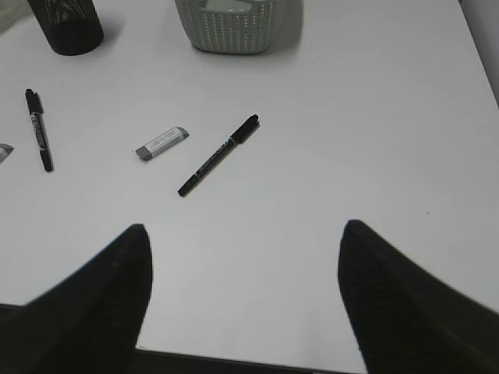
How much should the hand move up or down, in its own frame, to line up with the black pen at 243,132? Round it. It's 7 cm down in the gripper's frame.
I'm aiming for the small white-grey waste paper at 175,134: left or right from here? I'd say left.
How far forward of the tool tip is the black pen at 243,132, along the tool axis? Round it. Estimated 33 cm.
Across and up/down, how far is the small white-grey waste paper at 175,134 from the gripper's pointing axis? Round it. Move 8 cm left and 7 cm down.
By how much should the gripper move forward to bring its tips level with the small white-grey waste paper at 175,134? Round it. Approximately 33 cm.
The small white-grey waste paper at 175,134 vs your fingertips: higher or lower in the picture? In the picture, the small white-grey waste paper at 175,134 appears higher than the fingertips.
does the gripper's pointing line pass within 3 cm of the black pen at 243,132 No
